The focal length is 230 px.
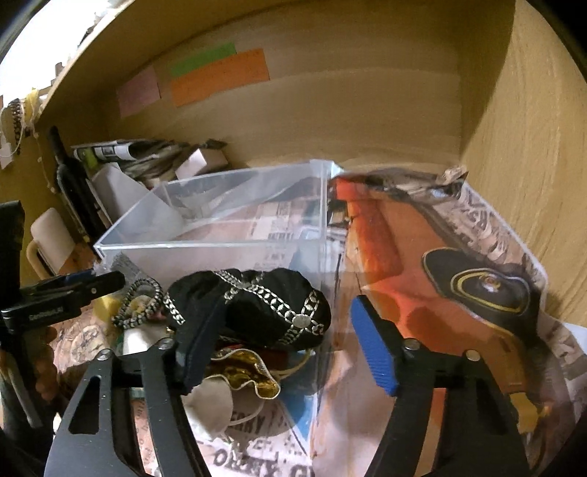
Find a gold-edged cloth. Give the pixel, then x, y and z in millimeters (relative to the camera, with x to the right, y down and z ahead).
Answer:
(246, 371), at (-25, 78, 122)

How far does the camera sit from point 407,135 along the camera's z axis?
301 millimetres

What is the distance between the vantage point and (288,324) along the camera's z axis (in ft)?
0.389

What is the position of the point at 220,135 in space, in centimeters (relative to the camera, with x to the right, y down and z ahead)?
(-12.7, -20.6, 38.4)

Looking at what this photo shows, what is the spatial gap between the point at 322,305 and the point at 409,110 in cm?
33.6

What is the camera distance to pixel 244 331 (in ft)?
0.416

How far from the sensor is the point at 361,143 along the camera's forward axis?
1.100 feet

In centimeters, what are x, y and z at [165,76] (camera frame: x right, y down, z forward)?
(-24.5, -33.6, 31.2)

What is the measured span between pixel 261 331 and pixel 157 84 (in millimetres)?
499

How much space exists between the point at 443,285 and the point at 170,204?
1.274 ft

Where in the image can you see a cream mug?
(48, 239)

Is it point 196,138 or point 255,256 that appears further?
point 196,138

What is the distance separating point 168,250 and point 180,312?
0.071 metres

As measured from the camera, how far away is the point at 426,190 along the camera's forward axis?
1.105ft

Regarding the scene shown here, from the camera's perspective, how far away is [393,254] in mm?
226

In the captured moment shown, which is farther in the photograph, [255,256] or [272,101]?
[272,101]

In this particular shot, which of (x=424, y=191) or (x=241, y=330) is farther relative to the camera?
(x=424, y=191)

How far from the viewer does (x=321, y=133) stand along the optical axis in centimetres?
34.2

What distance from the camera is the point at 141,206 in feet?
0.887
